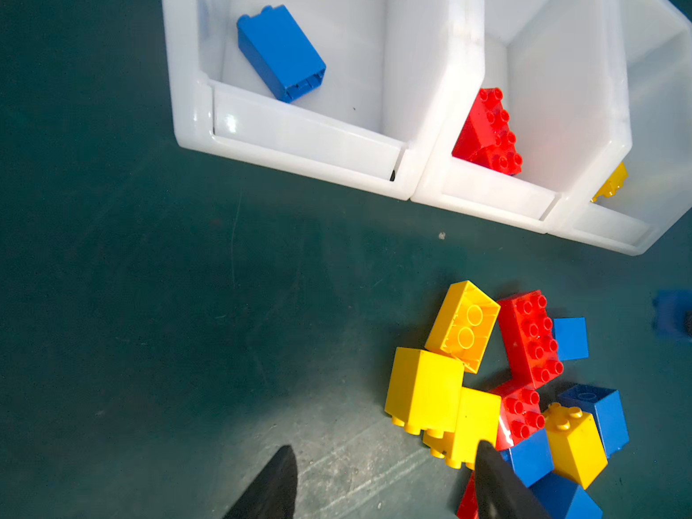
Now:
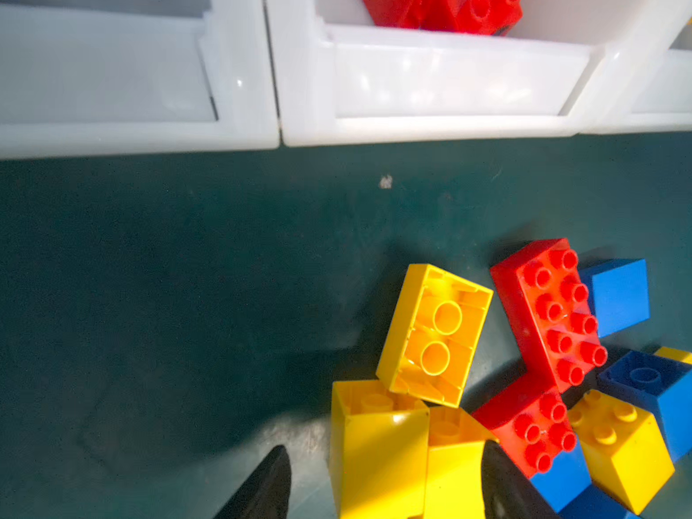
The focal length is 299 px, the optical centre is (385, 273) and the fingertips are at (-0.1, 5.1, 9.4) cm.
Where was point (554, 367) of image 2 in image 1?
[531, 370]
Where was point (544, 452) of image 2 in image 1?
[524, 425]
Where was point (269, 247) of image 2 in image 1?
[375, 253]
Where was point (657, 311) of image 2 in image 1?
[593, 356]
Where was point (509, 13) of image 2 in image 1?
[515, 168]
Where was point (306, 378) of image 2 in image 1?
[380, 339]
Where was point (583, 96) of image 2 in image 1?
[550, 214]
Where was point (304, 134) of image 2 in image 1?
[424, 196]
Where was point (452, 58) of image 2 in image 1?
[496, 182]
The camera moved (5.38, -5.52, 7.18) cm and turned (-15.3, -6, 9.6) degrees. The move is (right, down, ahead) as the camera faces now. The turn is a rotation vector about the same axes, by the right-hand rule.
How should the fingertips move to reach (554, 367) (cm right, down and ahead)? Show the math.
Same point in image 1: (531, 370)
Lens distortion: small
Corrected for the turn = (531, 370) rotated by (15.3, 6, -9.6) degrees = (573, 262)
Parallax in y = 262 - 367 = -105 px
Pixels from centre = 262 - 273 = -11 px
Depth = (focal length * move down - pixels from centre * move ahead) / parallax = (299 * (-5.52) - (-11) * 7.18) / (-105) = (-1650.48 - (-78.98)) / (-105) = -1571.5 / (-105) = 15.0 cm
Right of the camera ~ 8.5 cm
Down from the camera ~ 4.4 cm
Offset = (right, down, depth) - fingertips = (8.5, 4.4, 15.0) - (-0.1, 5.1, 9.4) = (8.6, -0.7, 5.6) cm
Between the fingers? no
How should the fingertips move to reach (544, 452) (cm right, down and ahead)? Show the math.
Same point in image 1: (524, 425)
Lens distortion: small
Corrected for the turn = (524, 425) rotated by (15.3, 6, -9.6) degrees = (567, 314)
Parallax in y = 314 - 452 = -138 px
Pixels from centre = 314 - 273 = 41 px
Depth = (focal length * move down - pixels from centre * move ahead) / parallax = (299 * (-5.52) - 41 * 7.18) / (-138) = (-1650.48 - 294.38) / (-138) = -1944.86 / (-138) = 14.1 cm
Right of the camera ~ 7.5 cm
Down from the camera ~ 7.9 cm
Offset = (right, down, depth) - fingertips = (7.5, 7.9, 14.1) - (-0.1, 5.1, 9.4) = (7.6, 2.8, 4.7) cm
Between the fingers? no
